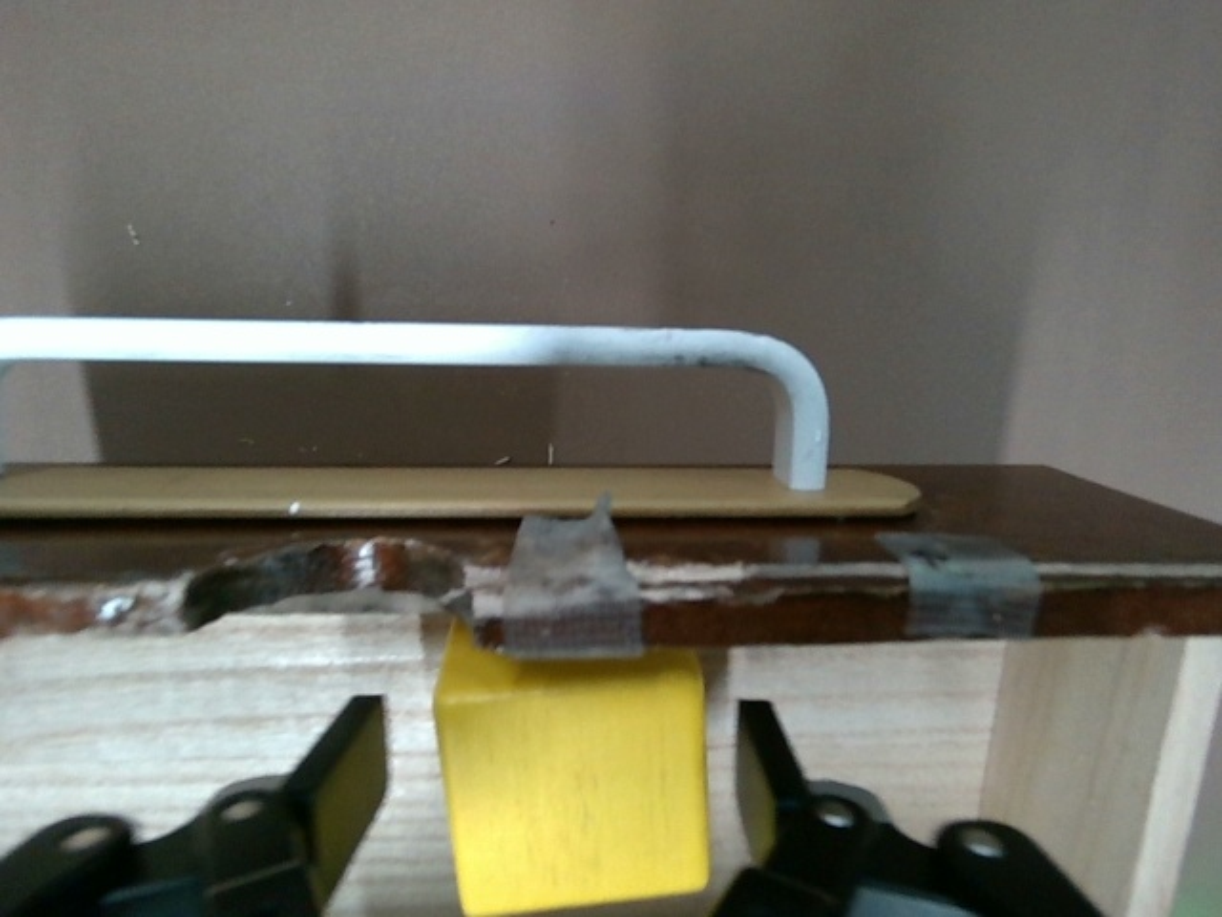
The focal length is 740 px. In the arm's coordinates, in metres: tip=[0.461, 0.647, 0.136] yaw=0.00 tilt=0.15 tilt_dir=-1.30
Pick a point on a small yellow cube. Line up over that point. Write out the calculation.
Small yellow cube: at (575, 778)
Spot straight below the gripper: (567, 730)
Gap right in the image ≈ 0.002 m
Gap up in the image ≈ 0.007 m, after correcting for the viewing angle (in raw pixels, the point is below the landing spot)
Image right, in the arm's axes = (cos(yaw), sin(yaw)) = (cos(0.00), sin(0.00)) = (1.000, 0.000)
Image up, in the arm's axes = (-sin(yaw), cos(yaw)) = (0.000, 1.000)
Move = gap right × image right + gap up × image up = 0.002 × (1.000, 0.000) + 0.007 × (0.000, 1.000) = (0.002, 0.007) m
Goal = tip + move = (0.461, 0.647) + (0.002, 0.007) = (0.463, 0.654) m
Length of the move = √(0.002² + 0.007²) = 0.007 m
Lined up before moving (within 0.02 m)? 0.007 < 0.02, so yes
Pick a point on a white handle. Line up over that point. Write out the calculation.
White handle: at (27, 339)
Spot straight below the gripper: (567, 730)
Gap right in the image ≈ -0.090 m
Gap up in the image ≈ 0.088 m
Image right, in the arm's axes = (cos(yaw), sin(yaw)) = (cos(0.00), sin(0.00)) = (1.000, 0.000)
Image up, in the arm's axes = (-sin(yaw), cos(yaw)) = (0.000, 1.000)
Move = gap right × image right + gap up × image up = -0.090 × (1.000, 0.000) + 0.088 × (0.000, 1.000) = (-0.090, 0.088) m
Goal = tip + move = (0.461, 0.647) + (-0.090, 0.088) = (0.371, 0.735) m
Length of the move = √((-0.090)² + 0.088²) = 0.126 m
Lined up before moving (within 0.02 m)? 0.126 ≥ 0.02, so no
